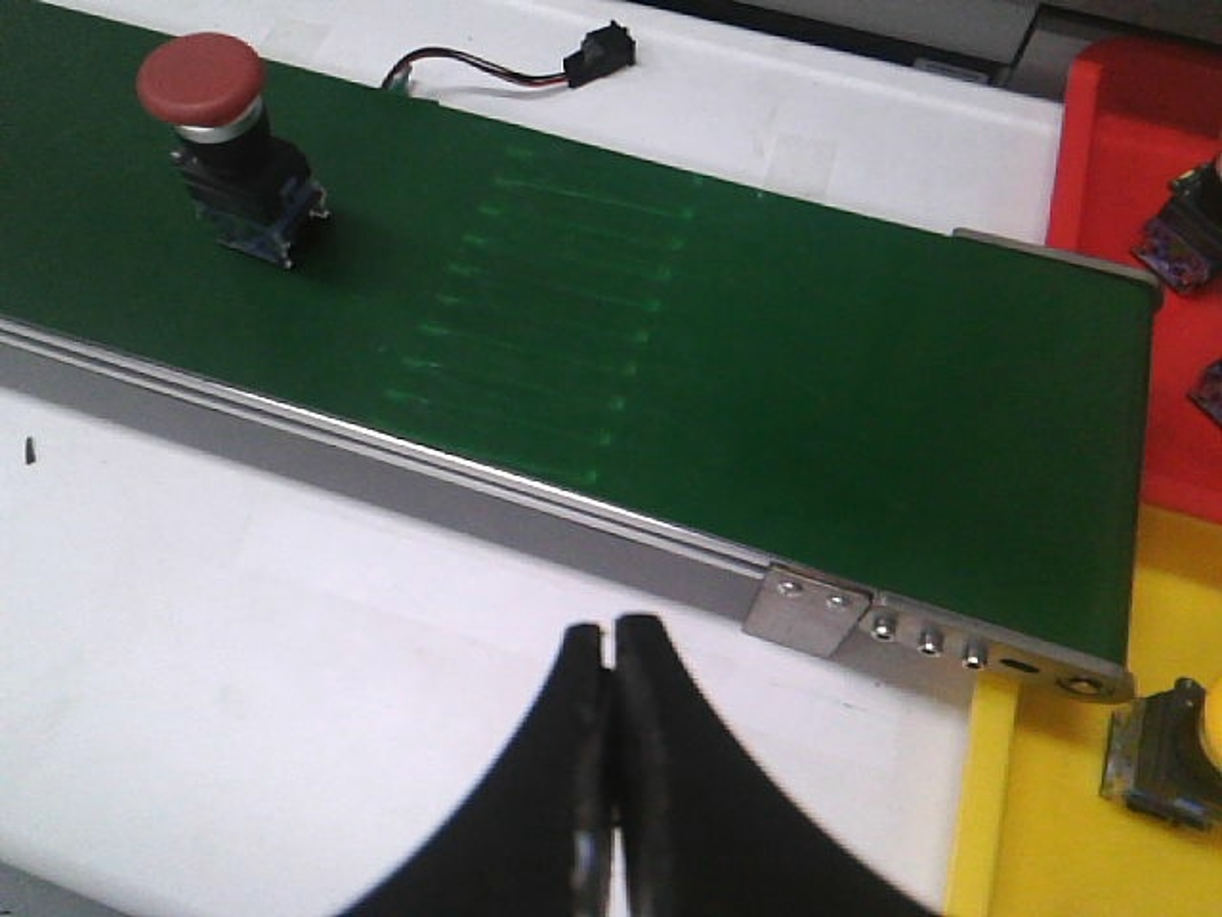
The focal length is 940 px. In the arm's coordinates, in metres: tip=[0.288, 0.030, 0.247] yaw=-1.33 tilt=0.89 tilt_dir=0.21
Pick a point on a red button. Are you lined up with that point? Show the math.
Red button: at (201, 77)
Where the gripper would land if lowered straight down: (612, 886)
Offset right in the picture ≈ -0.123 m
Offset up in the picture ≈ 0.215 m
Picture right, in the arm's axes = (cos(yaw), sin(yaw)) = (cos(-1.33), sin(-1.33)) = (0.238, -0.971)
Picture up, in the arm's axes = (-sin(yaw), cos(yaw)) = (0.971, 0.238)
Move = offset right × picture right + offset up × picture up = -0.123 × (0.238, -0.971) + 0.215 × (0.971, 0.238) = (0.179, 0.171) m
Goal = tip + move = (0.288, 0.030) + (0.179, 0.171) = (0.467, 0.201) m
Distance to move = √(0.179² + 0.171²) = 0.248 m
Lined up (within 0.02 m)? 0.248 ≥ 0.02, so no
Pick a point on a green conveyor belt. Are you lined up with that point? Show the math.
Green conveyor belt: at (898, 409)
Where the gripper would land if lowered straight down: (612, 886)
Offset right in the picture ≈ 0.102 m
Offset up in the picture ≈ 0.141 m
Picture right, in the arm's axes = (cos(yaw), sin(yaw)) = (cos(-1.33), sin(-1.33)) = (0.238, -0.971)
Picture up, in the arm's axes = (-sin(yaw), cos(yaw)) = (0.971, 0.238)
Move = offset right × picture right + offset up × picture up = 0.102 × (0.238, -0.971) + 0.141 × (0.971, 0.238) = (0.161, -0.065) m
Goal = tip + move = (0.288, 0.030) + (0.161, -0.065) = (0.449, -0.035) m
Distance to move = √(0.161² + (-0.065)²) = 0.174 m
Lined up (within 0.02 m)? 0.174 ≥ 0.02, so no
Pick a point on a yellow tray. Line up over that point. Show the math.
Yellow tray: at (1051, 849)
Where the gripper would land if lowered straight down: (612, 886)
Offset right in the picture ≈ 0.149 m
Offset up in the picture ≈ 0.010 m
Picture right, in the arm's axes = (cos(yaw), sin(yaw)) = (cos(-1.33), sin(-1.33)) = (0.238, -0.971)
Picture up, in the arm's axes = (-sin(yaw), cos(yaw)) = (0.971, 0.238)
Move = offset right × picture right + offset up × picture up = 0.149 × (0.238, -0.971) + 0.010 × (0.971, 0.238) = (0.045, -0.142) m
Goal = tip + move = (0.288, 0.030) + (0.045, -0.142) = (0.333, -0.112) m
Distance to move = √(0.045² + (-0.142)²) = 0.149 m
Lined up already (within 0.02 m)? 0.149 ≥ 0.02, so no
